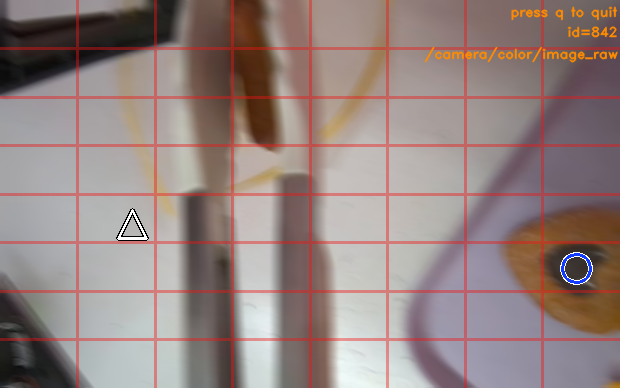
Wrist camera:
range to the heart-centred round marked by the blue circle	18 cm
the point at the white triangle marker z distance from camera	34 cm
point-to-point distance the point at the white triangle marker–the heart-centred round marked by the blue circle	31 cm
